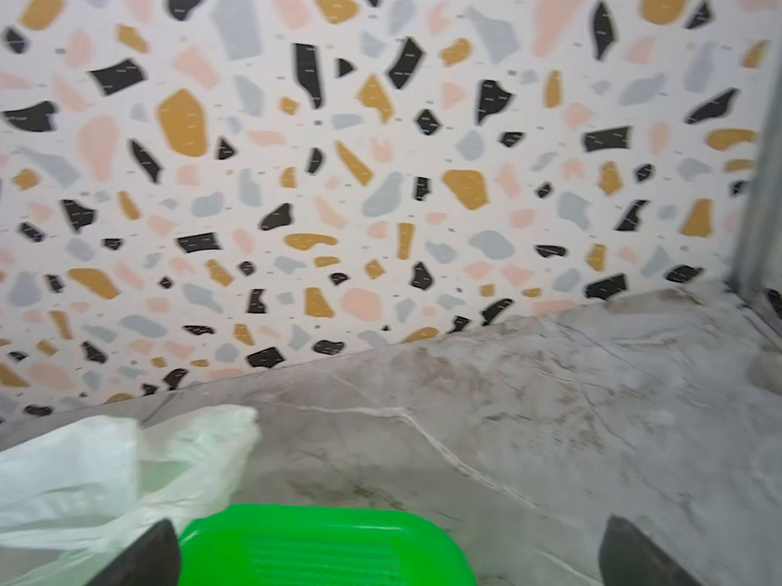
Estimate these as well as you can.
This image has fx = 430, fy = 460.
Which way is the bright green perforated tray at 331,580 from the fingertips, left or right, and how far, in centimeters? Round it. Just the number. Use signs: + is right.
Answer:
-5
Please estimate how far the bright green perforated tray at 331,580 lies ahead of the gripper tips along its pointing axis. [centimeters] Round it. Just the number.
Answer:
15
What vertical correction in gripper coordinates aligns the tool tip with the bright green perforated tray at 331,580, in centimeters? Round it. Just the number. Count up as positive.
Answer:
-27
